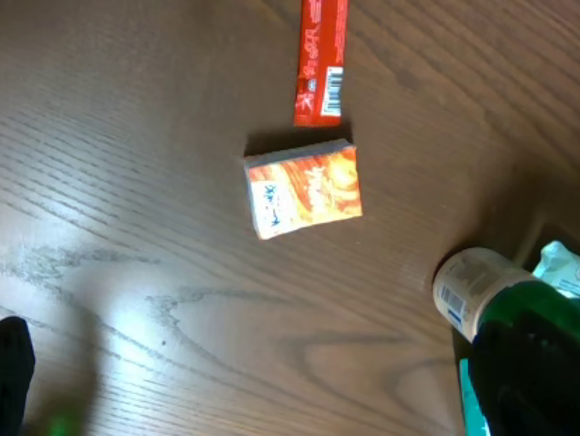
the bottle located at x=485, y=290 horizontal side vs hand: right
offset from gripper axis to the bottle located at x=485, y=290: right by 16.7 cm, then down by 13.4 cm
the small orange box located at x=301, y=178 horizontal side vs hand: right
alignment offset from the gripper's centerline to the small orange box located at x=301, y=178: right by 3.6 cm, then down by 5.4 cm
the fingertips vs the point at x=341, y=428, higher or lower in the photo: higher
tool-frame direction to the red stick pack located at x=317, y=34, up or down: up
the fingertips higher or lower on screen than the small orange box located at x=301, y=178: lower
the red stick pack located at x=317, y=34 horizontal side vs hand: right
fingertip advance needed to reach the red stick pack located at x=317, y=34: 23.5 cm
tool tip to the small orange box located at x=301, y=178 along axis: 19.5 cm
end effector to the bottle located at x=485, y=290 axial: 18.2 cm
